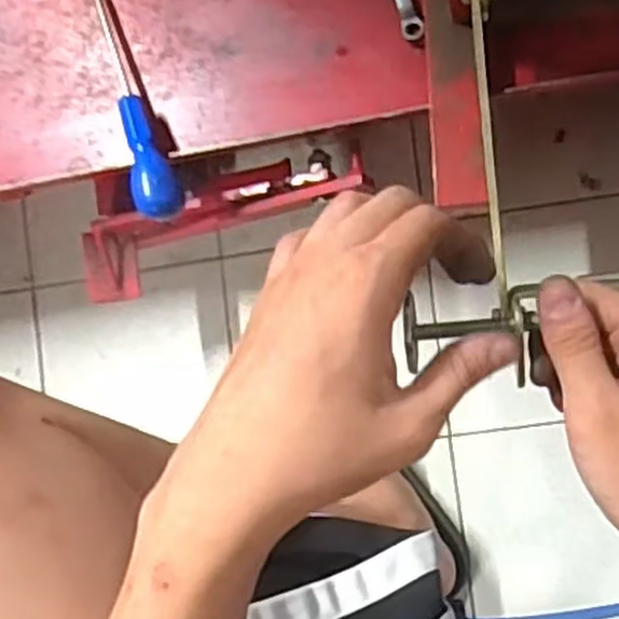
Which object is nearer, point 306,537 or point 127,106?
point 306,537

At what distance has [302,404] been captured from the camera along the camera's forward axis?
0.882 feet

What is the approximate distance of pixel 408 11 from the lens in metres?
0.59

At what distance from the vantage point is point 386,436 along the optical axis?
275 millimetres

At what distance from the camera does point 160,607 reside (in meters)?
0.27

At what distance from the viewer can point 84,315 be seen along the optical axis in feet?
2.75

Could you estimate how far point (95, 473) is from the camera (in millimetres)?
354

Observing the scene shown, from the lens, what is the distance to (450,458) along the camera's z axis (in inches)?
29.01

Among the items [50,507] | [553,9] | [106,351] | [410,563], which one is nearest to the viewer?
[50,507]

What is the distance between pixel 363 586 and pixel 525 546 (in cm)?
36.1

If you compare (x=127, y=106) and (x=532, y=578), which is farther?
(x=532, y=578)

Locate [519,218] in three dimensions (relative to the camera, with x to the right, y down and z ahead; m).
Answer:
(0.193, -0.084, 0.741)

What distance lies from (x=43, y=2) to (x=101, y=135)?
107mm

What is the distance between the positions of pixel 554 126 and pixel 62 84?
1.345ft

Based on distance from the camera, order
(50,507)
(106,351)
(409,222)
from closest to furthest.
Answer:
(409,222), (50,507), (106,351)

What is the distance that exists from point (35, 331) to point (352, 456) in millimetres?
643

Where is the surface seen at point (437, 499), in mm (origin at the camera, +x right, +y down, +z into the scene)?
(116, 173, 720)

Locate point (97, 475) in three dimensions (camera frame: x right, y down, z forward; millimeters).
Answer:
(-89, 71, 353)

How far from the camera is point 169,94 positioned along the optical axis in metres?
0.64

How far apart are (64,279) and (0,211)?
0.308 feet

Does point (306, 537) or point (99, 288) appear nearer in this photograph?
point (306, 537)

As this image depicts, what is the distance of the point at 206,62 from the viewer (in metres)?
0.64

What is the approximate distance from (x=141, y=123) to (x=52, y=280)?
290 millimetres
